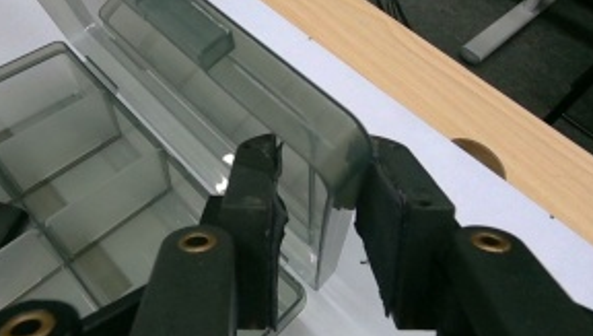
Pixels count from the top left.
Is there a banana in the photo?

No, there isn't one.

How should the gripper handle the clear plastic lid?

Grip it gently by its edge and swing it slowly about its hinge, so that the plastic doesn't crack.

camera to the spot at (262, 60) distance pls
Reply in plain English.

The spot at (262, 60) is at a depth of 8.8 cm.

Okay, how far behind the lid @ (186, 44) does the spot at (283, 50) sit? Reply in plain English.

Along the optical axis, the spot at (283, 50) is offset behind the lid @ (186, 44) by 23.7 cm.

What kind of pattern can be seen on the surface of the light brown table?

It has a fine, streaky wood grain.

